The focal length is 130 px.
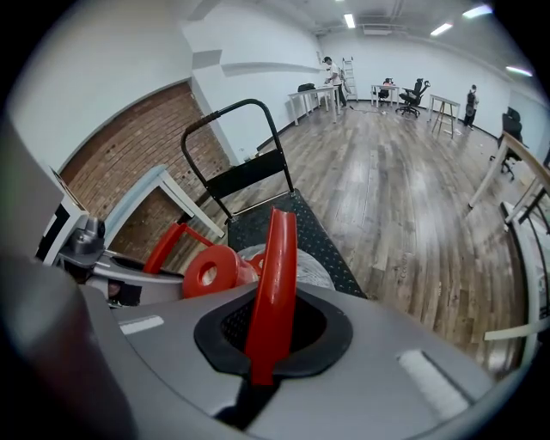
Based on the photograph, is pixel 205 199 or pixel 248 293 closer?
pixel 248 293

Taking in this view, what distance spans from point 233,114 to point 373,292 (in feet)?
7.158

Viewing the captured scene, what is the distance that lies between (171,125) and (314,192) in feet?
5.462

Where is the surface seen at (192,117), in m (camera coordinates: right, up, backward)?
(-1.000, 1.182, -1.129)

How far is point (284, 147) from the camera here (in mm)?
1934

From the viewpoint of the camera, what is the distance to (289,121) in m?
2.552

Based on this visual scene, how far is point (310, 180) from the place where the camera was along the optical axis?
48.43 inches

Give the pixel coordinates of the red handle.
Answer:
(277, 267)

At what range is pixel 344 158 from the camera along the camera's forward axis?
1.315 meters

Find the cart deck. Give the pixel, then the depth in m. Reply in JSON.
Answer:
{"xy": [305, 233], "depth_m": 0.696}

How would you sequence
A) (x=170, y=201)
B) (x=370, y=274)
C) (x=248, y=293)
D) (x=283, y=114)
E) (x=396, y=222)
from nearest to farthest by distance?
1. (x=248, y=293)
2. (x=370, y=274)
3. (x=396, y=222)
4. (x=170, y=201)
5. (x=283, y=114)

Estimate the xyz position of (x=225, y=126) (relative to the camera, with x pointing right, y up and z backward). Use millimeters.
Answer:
(-637, 1112, -1328)

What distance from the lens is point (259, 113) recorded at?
1.835 m

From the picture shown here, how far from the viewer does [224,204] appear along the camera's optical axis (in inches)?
55.32

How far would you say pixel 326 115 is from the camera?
105.88 inches

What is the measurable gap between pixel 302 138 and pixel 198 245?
7.194ft

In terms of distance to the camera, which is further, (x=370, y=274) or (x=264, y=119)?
(x=264, y=119)

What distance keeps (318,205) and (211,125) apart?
1.597 m

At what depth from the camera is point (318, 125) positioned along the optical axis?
89.38 inches
